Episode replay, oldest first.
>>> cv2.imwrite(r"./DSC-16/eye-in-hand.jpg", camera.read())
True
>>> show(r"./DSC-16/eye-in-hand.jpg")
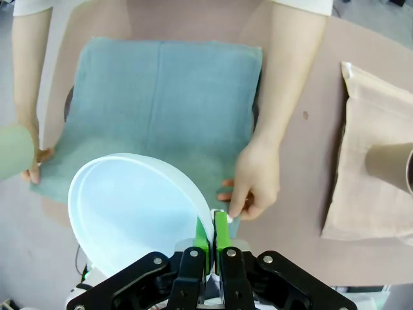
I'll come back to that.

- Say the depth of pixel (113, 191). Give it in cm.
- 14.8 cm.
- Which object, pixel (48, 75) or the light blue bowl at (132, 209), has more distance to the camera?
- Pixel (48, 75).
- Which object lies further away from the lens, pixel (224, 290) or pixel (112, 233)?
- Pixel (112, 233).
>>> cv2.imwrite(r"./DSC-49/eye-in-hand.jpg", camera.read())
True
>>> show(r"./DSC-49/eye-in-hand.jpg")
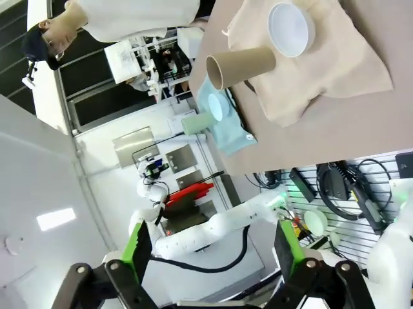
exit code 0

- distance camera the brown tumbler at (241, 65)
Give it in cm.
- 49.9 cm.
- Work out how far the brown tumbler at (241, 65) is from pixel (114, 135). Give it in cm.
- 445.0 cm.
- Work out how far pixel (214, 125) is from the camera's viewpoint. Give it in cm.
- 117.5 cm.
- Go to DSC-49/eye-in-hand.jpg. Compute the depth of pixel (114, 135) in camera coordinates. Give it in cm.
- 448.9 cm.
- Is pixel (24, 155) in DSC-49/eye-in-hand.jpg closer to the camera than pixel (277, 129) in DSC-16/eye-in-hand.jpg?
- No.
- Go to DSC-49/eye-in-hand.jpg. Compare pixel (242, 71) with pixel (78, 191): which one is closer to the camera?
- Pixel (242, 71).
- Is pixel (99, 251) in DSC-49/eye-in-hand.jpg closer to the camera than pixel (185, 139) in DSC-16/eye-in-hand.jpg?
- No.
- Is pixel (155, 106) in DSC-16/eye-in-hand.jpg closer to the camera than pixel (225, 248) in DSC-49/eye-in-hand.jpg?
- Yes.
